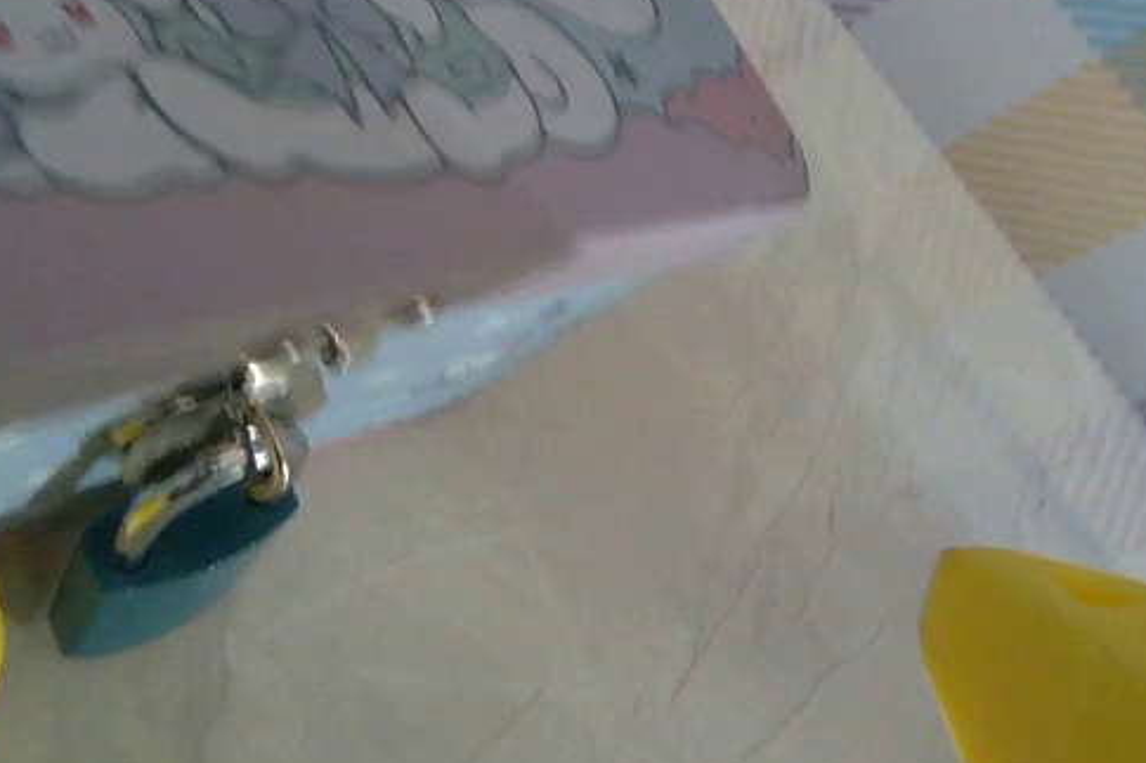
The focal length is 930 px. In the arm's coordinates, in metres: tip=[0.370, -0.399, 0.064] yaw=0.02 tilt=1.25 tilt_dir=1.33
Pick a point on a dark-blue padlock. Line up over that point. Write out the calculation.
Dark-blue padlock: pixel (176, 570)
Going straight down, the gripper lands at: (240, 703)
Error right in the image ≈ -0.021 m
Error up in the image ≈ 0.005 m
Image right, in the arm's axes = (cos(yaw), sin(yaw)) = (cos(0.02), sin(0.02)) = (1.000, 0.020)
Image up, in the arm's axes = (-sin(yaw), cos(yaw)) = (-0.020, 1.000)
Move = error right × image right + error up × image up = -0.021 × (1.000, 0.020) + 0.005 × (-0.020, 1.000) = (-0.021, 0.005) m
Goal = tip + move = (0.370, -0.399) + (-0.021, 0.005) = (0.349, -0.394) m
Distance to move = √((-0.021)² + 0.005²) = 0.022 m
Lined up to begin with (within 0.02 m)? 0.022 ≥ 0.02, so no
